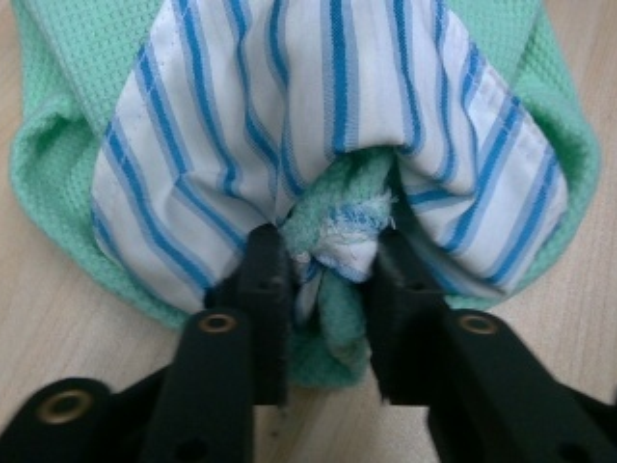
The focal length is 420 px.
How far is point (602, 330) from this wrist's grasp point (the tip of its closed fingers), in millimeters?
80

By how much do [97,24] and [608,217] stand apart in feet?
0.489

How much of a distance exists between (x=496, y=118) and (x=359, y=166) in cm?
3.2

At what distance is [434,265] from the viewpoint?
0.310ft

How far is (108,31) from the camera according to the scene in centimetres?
9.5

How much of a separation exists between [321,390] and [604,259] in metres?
0.090

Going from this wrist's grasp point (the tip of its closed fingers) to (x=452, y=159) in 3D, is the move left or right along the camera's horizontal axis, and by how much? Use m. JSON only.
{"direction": "right", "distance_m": 0.025}

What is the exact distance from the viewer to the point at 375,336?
0.083 meters

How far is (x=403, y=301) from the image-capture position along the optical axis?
0.240 ft

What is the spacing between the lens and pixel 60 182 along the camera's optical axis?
9.4 centimetres

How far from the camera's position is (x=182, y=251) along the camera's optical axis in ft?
0.291

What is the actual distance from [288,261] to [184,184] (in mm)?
29

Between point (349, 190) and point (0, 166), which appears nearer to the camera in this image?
point (349, 190)

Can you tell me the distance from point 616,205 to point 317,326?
0.102m

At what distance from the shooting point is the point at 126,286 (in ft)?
0.308

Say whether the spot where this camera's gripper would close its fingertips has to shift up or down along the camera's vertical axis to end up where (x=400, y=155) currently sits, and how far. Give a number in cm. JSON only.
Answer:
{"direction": "up", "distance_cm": 2.2}

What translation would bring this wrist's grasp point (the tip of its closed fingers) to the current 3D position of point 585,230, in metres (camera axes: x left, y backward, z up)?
(-0.078, -0.013, 0.008)

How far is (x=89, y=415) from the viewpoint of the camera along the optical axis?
5.2 centimetres

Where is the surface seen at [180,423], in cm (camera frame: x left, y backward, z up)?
(1.6, -5.0, -2.3)

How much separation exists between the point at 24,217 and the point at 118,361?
1.95 inches

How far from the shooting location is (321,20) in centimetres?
7.9

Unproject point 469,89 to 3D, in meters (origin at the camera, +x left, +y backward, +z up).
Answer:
(-0.034, -0.092, 0.030)

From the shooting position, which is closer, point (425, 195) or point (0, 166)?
point (425, 195)

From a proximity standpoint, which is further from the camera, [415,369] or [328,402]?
[328,402]

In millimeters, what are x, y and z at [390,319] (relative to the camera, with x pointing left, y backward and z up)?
(-14, -75, -16)
